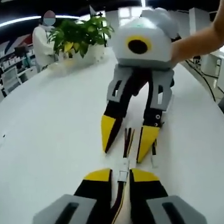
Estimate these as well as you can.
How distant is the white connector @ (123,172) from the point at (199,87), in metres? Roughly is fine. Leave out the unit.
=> 0.36
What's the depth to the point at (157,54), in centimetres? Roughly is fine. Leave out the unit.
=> 12
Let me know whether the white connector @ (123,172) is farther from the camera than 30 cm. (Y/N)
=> N.
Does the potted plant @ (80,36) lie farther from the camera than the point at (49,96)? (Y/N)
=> Y.
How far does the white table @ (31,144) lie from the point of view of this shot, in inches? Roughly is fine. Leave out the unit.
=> 8
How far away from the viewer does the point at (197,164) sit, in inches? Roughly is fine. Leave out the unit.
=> 5
